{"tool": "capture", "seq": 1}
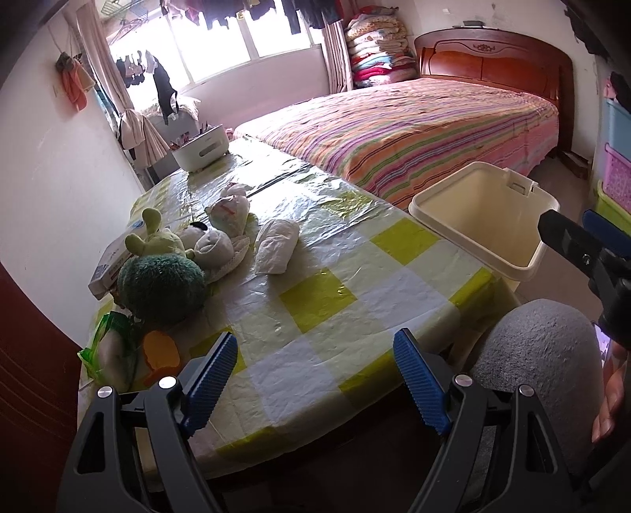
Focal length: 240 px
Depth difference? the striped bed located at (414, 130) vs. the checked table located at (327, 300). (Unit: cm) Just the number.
26.6
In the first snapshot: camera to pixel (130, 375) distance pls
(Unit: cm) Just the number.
19.8
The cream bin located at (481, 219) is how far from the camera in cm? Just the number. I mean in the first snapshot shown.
36.3
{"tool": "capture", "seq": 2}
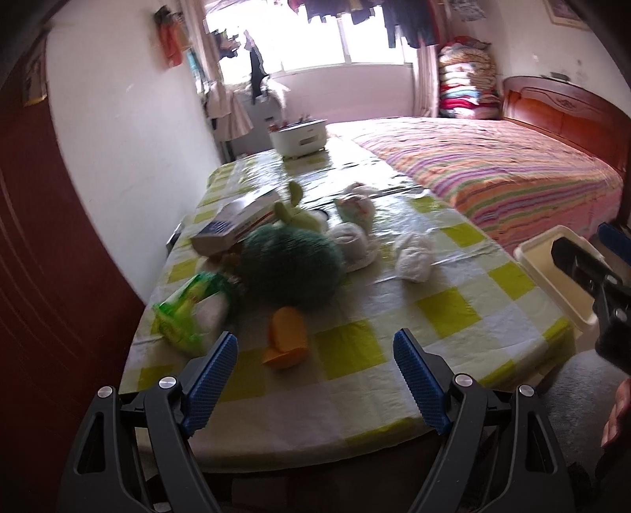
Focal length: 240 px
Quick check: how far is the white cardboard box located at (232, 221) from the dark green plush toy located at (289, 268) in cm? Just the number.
9.6
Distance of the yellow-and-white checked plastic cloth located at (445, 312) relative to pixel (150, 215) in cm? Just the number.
84.1
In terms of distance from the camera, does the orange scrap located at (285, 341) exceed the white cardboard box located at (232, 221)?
Nope
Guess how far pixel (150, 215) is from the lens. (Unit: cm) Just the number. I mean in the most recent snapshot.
65.9
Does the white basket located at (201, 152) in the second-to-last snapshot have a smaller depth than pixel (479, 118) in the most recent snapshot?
Yep
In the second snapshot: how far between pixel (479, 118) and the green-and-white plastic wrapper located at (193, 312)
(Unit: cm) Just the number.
291.2
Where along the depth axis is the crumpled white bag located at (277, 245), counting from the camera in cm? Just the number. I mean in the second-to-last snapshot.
24.6
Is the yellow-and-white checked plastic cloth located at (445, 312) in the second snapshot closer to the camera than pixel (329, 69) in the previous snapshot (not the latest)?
Yep
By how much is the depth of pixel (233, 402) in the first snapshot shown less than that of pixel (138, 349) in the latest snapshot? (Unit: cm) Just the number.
8.6
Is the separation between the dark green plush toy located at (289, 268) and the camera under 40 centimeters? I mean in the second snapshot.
Yep
